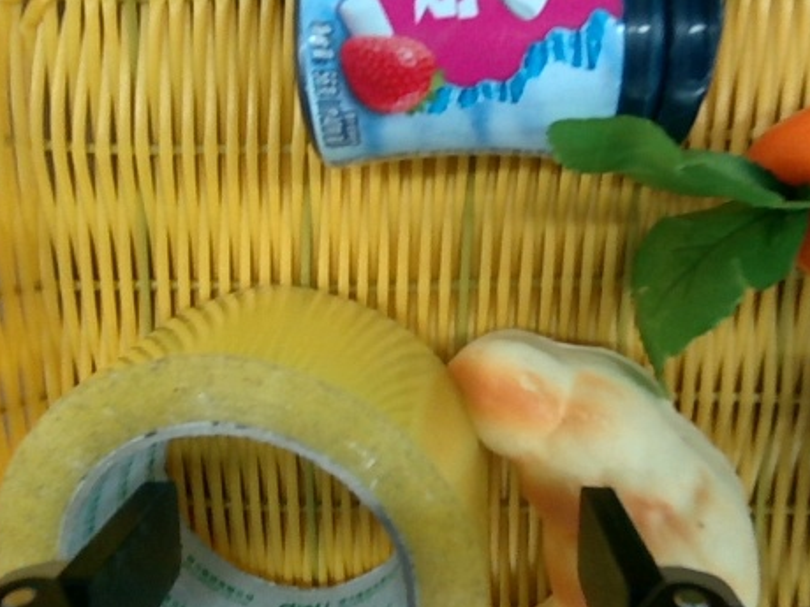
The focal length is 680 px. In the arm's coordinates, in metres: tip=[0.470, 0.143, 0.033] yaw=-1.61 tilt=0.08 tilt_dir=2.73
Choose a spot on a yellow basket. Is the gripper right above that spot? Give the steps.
Yellow basket: pixel (92, 162)
Spot straight below the gripper: (385, 502)
Error right in the image: about -0.082 m
Error up in the image: about 0.081 m
Image right, in the arm's axes = (cos(yaw), sin(yaw)) = (cos(-1.61), sin(-1.61)) = (-0.039, -0.999)
Image up, in the arm's axes = (-sin(yaw), cos(yaw)) = (0.999, -0.039)
Move = error right * image right + error up * image up = -0.082 * (-0.039, -0.999) + 0.081 * (0.999, -0.039) = (0.084, 0.079) m
Goal = tip + move = (0.470, 0.143) + (0.084, 0.079) = (0.554, 0.222) m
Distance to move = sqrt(0.084^2 + 0.079^2) = 0.115 m
Lined up (within 0.02 m)? 0.115 >= 0.02, so no
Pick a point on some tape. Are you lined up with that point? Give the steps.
Tape: pixel (307, 373)
Spot straight below the gripper: (385, 502)
Error right in the image: about -0.014 m
Error up in the image: about 0.040 m
Image right, in the arm's axes = (cos(yaw), sin(yaw)) = (cos(-1.61), sin(-1.61)) = (-0.039, -0.999)
Image up, in the arm's axes = (-sin(yaw), cos(yaw)) = (0.999, -0.039)
Move = error right * image right + error up * image up = -0.014 * (-0.039, -0.999) + 0.040 * (0.999, -0.039) = (0.041, 0.012) m
Goal = tip + move = (0.470, 0.143) + (0.041, 0.012) = (0.511, 0.155) m
Distance to move = sqrt(0.041^2 + 0.012^2) = 0.043 m
Lined up (within 0.02 m)? 0.043 >= 0.02, so no
